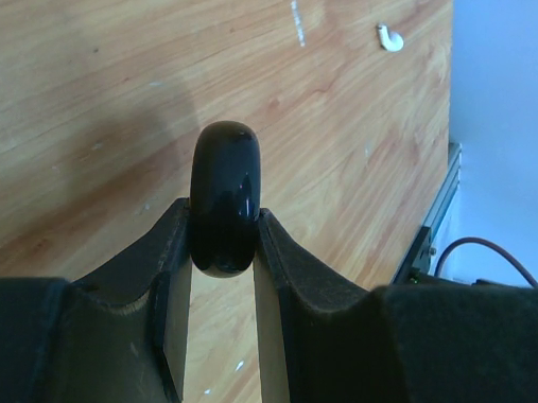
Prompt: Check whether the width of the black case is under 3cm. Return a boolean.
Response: True

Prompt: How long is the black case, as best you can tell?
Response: 4.5cm

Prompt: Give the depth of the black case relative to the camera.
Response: 11.2cm

